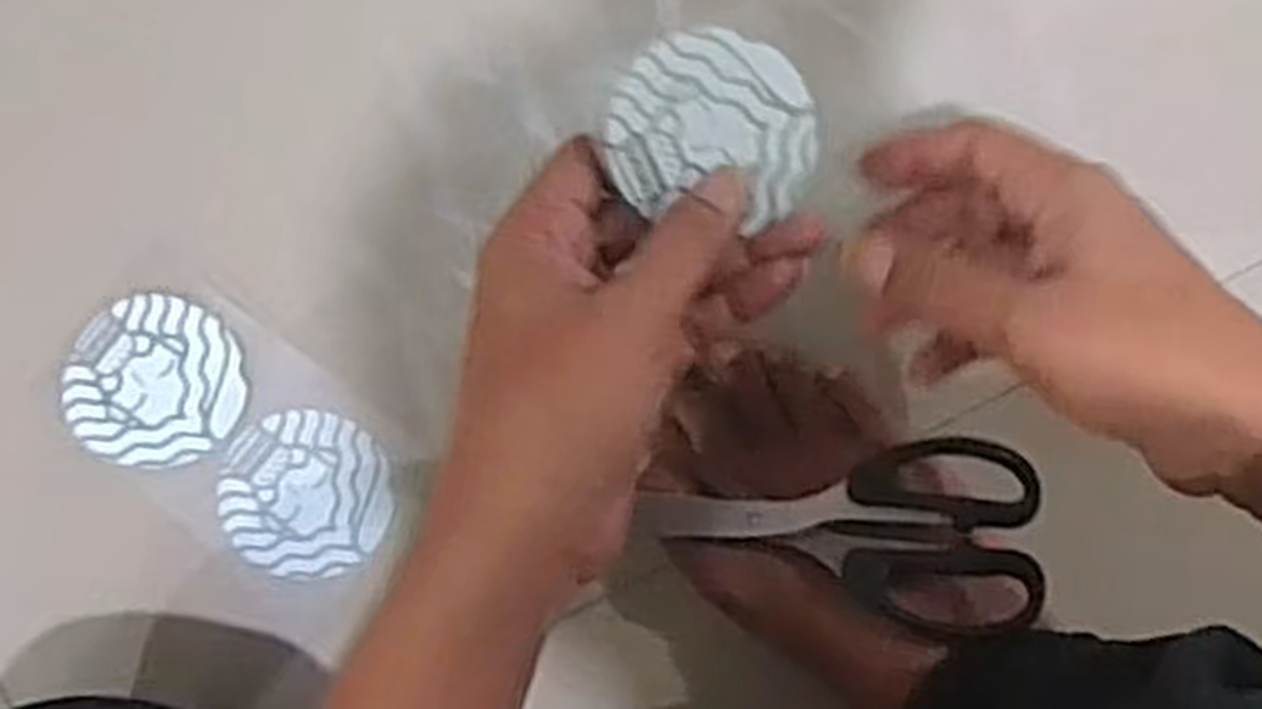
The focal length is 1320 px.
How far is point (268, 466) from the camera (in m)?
0.522
